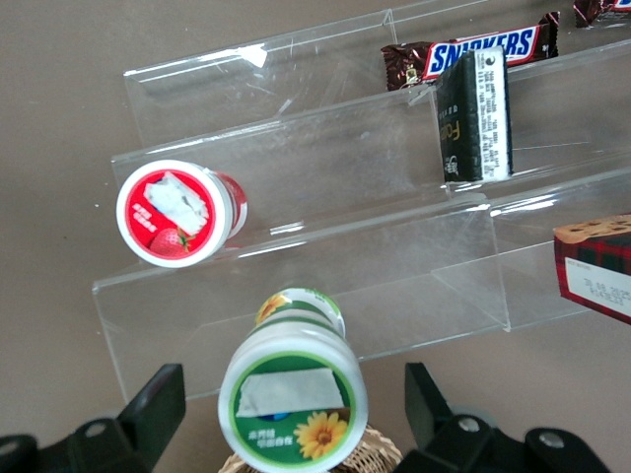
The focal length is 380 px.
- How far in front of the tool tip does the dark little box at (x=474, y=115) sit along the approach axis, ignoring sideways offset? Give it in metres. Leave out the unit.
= 0.076
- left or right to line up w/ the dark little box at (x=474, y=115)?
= right
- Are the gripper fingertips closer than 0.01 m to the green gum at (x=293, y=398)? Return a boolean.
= false
